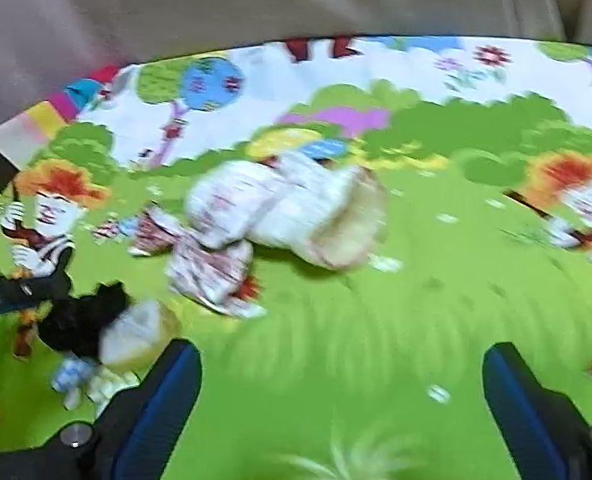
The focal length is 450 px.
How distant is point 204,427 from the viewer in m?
0.304

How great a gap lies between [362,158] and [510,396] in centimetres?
41.0

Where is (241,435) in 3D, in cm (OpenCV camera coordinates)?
(-4.0, 13.8, 29.5)

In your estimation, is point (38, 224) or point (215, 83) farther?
point (215, 83)

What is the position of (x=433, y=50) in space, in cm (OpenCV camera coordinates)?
(18.0, -25.5, 54.3)

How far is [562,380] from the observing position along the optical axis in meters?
0.263

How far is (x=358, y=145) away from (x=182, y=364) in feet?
1.407

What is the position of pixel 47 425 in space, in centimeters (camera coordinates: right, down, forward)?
(-21.9, 16.1, 32.3)

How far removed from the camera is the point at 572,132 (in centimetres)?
43.4

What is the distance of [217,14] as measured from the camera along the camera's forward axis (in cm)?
55.6

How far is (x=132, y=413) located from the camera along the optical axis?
0.088 m

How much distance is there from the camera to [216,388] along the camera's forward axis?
325 millimetres

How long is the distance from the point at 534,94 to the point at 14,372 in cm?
66.5

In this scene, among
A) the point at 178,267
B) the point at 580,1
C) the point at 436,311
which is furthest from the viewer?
the point at 580,1

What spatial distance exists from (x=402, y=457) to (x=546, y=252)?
0.214 metres

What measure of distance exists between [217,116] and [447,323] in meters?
0.436

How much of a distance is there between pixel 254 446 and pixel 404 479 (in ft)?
0.340

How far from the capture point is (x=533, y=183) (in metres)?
0.404

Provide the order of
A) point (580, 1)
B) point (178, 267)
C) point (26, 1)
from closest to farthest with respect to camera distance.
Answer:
point (178, 267), point (580, 1), point (26, 1)

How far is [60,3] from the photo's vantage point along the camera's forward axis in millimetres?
545

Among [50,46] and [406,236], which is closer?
[406,236]

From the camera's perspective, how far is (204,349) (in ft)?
1.152

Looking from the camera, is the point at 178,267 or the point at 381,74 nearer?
the point at 178,267
